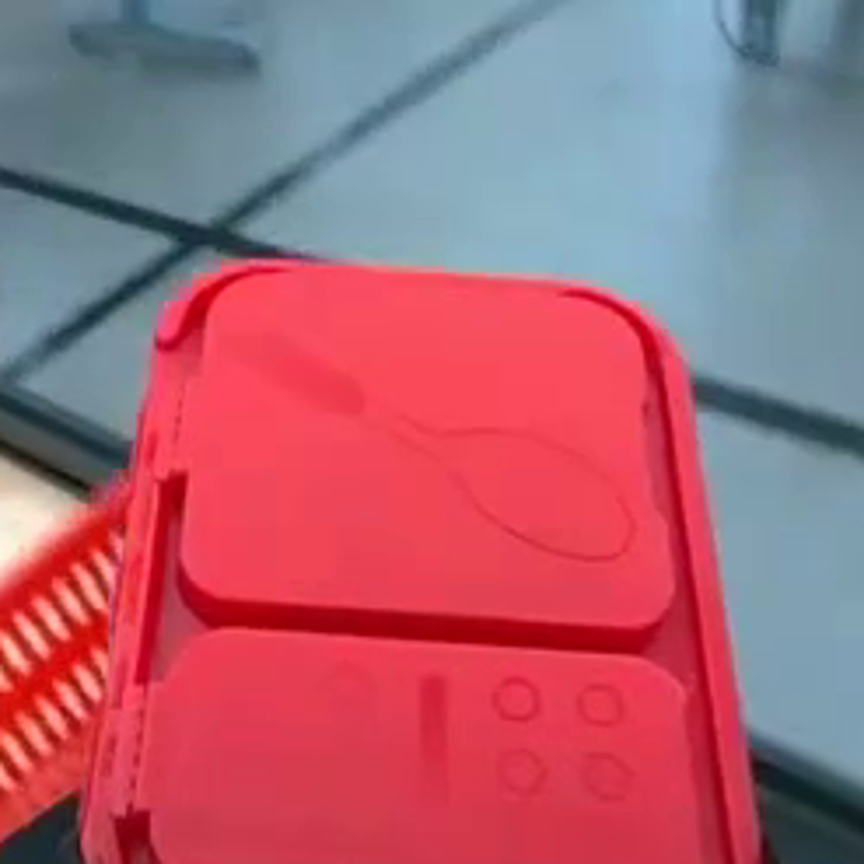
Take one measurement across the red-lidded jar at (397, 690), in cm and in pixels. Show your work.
Real size ≈ 4.5 cm
Edge pixels: (110, 690), (732, 690)
Size in pixels = 732 − 110 = 622 px
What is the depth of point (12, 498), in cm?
40.9
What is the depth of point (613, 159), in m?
2.193
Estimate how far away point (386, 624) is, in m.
0.083
